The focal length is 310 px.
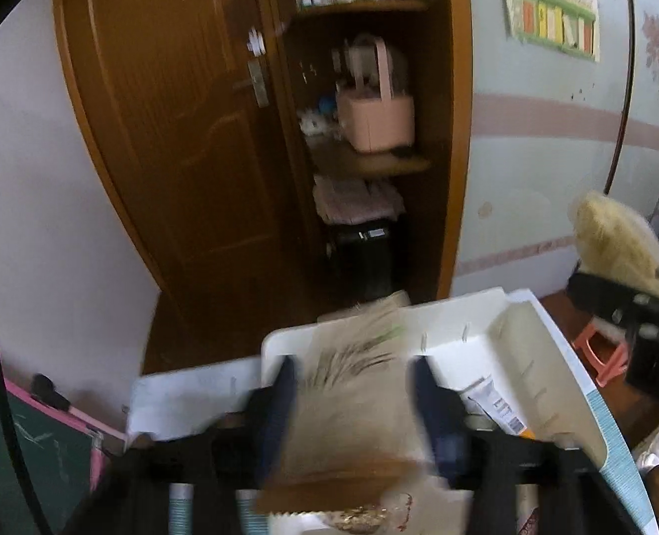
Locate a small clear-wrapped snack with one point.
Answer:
(362, 517)

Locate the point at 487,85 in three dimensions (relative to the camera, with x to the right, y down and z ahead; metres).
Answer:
(0.356, -0.433, 0.549)

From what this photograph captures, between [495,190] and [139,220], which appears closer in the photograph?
[495,190]

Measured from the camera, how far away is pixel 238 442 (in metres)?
0.07

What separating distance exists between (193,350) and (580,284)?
142.8 cm

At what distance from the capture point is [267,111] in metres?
1.09

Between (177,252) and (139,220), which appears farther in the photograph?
(177,252)

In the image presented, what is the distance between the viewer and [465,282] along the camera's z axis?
98.0 cm

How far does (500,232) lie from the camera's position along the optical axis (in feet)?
2.81

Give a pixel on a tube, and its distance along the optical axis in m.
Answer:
(497, 402), 0.291 m

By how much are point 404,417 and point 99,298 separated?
1.28 metres

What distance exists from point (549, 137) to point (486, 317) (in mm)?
684

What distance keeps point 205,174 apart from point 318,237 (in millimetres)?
610

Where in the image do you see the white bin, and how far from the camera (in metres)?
(541, 343), 0.280 metres

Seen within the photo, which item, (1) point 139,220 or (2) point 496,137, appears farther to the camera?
(1) point 139,220

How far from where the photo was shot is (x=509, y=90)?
55.8 cm

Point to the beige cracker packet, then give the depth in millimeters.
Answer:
(352, 398), 109 millimeters

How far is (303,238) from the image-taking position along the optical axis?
152.1cm

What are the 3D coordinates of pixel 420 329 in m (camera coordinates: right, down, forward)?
(0.109, 0.074, 0.352)

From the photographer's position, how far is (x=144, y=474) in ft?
0.18

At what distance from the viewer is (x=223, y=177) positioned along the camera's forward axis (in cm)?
123.0
